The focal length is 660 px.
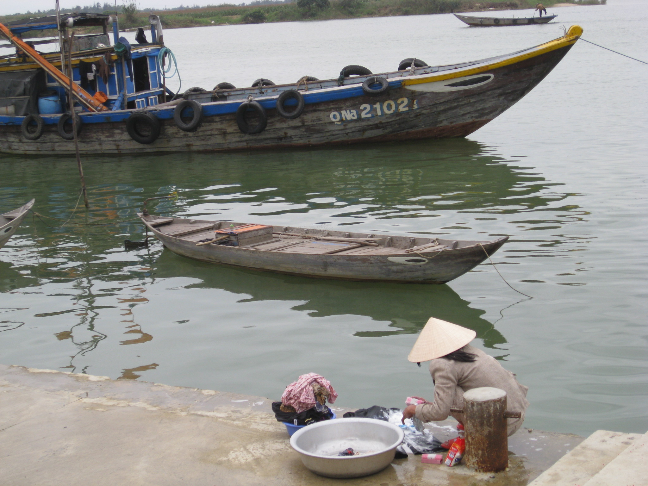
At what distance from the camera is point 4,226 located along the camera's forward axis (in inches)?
335

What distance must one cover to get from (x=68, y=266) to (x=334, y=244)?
3547mm

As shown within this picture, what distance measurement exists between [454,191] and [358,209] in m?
1.76

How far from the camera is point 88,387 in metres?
4.77

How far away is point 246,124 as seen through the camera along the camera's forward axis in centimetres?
1424

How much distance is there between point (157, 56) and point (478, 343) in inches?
513

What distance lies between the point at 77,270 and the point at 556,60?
384 inches

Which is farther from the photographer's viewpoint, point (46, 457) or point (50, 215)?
point (50, 215)

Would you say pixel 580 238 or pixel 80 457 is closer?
pixel 80 457

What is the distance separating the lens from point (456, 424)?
4105 mm

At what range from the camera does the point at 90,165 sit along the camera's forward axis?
15.2 meters

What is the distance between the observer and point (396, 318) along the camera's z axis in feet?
20.8

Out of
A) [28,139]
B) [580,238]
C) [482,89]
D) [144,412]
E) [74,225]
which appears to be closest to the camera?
[144,412]

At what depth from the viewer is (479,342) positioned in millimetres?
5738

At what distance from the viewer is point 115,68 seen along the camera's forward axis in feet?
50.1

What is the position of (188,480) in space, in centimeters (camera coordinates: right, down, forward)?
(-71, 124, 345)

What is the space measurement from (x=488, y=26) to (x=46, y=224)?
4853 cm

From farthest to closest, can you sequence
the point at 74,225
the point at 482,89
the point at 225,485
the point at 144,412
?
1. the point at 482,89
2. the point at 74,225
3. the point at 144,412
4. the point at 225,485

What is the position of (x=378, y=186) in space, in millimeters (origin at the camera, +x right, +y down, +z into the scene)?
(975, -1009, 11742)

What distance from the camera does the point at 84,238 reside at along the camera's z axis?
9.78 m

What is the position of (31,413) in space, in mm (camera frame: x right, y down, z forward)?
(-1908, 1110, 4316)

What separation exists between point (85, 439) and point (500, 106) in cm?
1151

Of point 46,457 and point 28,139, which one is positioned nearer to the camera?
point 46,457
